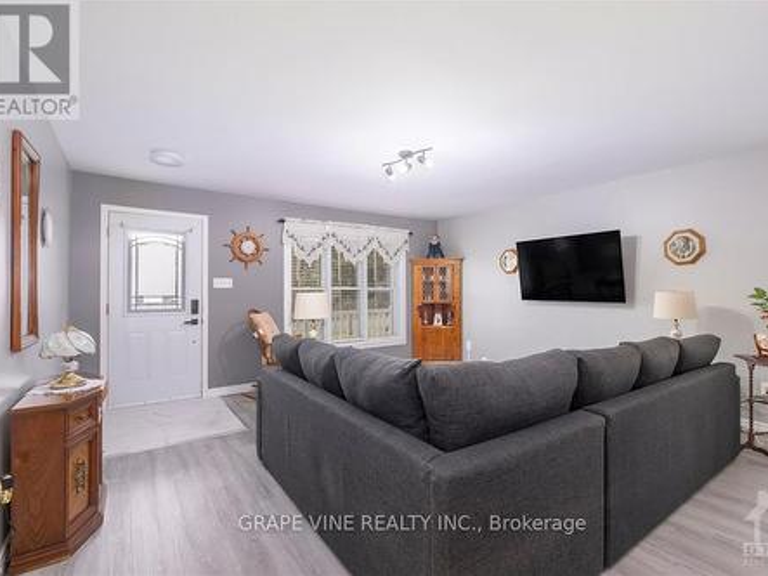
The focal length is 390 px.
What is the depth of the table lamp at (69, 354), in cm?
205.7
